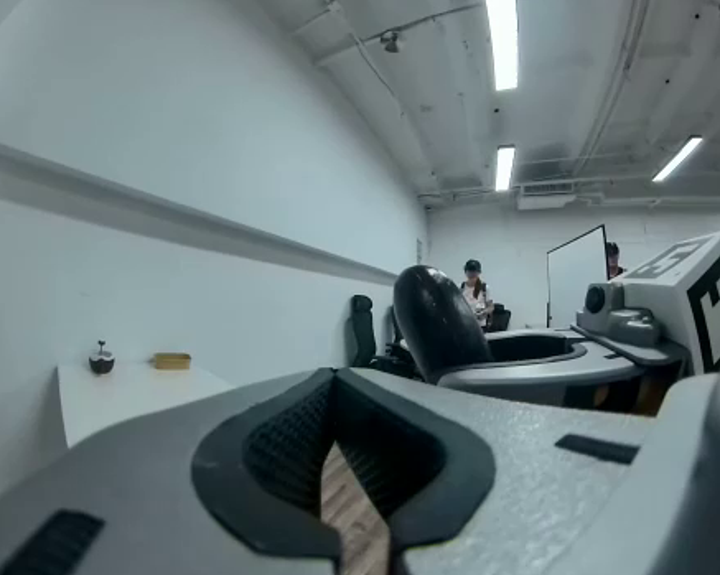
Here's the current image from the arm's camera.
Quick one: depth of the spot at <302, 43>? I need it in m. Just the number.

1.41

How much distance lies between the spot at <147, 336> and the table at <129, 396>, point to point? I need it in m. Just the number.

0.40

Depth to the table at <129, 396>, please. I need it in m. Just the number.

0.60

